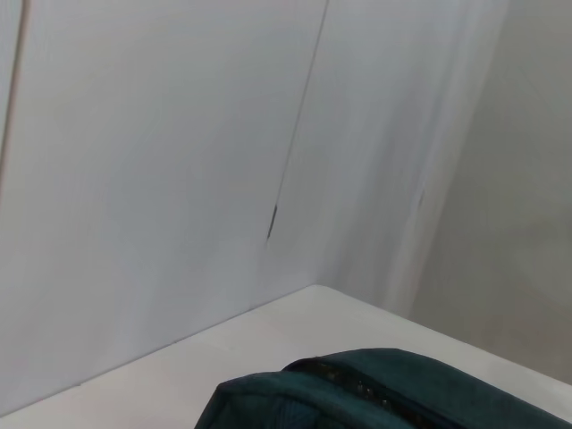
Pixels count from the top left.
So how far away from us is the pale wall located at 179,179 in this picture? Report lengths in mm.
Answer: 486 millimeters.
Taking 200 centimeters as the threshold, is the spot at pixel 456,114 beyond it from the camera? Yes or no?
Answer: No.
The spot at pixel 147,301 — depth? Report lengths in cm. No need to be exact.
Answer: 51 centimeters.
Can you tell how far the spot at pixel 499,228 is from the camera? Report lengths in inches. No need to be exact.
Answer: 61 inches.
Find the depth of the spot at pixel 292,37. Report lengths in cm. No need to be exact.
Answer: 57 centimeters.
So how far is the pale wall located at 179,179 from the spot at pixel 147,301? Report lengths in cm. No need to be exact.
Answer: 12 centimeters.
